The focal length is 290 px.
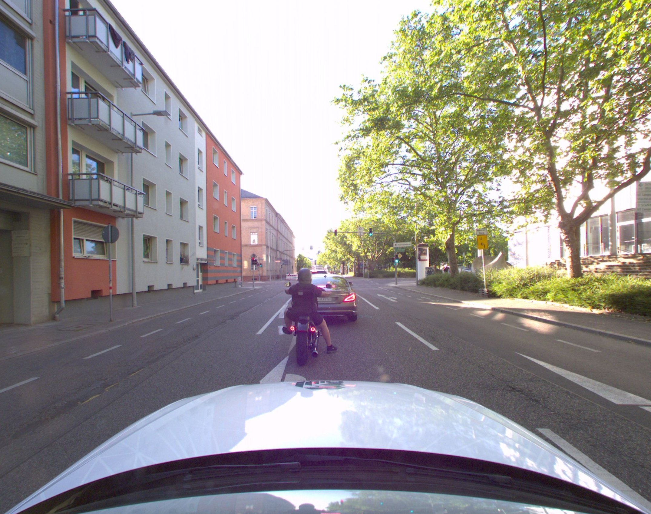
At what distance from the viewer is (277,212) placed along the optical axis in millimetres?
59572

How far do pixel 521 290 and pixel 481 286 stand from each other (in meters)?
2.83

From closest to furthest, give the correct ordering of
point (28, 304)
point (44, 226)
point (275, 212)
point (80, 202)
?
point (28, 304) → point (44, 226) → point (80, 202) → point (275, 212)

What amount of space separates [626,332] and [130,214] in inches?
624

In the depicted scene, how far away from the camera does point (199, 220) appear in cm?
2096

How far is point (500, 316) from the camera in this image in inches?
388

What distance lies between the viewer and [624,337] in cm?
669

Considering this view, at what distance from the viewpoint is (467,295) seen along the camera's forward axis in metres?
16.1

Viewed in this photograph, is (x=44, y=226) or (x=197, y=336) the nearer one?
(x=197, y=336)

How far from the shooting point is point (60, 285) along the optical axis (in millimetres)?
9108

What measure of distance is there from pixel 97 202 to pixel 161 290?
23.1 feet

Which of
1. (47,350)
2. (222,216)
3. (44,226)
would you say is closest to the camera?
(47,350)

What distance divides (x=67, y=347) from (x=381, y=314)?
8687 mm

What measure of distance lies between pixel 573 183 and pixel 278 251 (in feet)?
172

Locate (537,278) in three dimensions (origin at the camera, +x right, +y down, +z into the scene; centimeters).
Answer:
(922, 93, 1310)

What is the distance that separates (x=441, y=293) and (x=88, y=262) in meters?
17.5

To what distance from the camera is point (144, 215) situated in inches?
558

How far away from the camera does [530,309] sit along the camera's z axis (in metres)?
10.5

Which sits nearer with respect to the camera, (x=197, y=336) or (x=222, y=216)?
(x=197, y=336)

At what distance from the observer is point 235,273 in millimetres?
28998

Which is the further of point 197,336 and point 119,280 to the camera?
point 119,280

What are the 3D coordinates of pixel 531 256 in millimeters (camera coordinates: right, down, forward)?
(17605, -34, 25916)

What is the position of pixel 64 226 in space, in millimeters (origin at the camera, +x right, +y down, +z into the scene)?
(-8786, -1009, 9625)
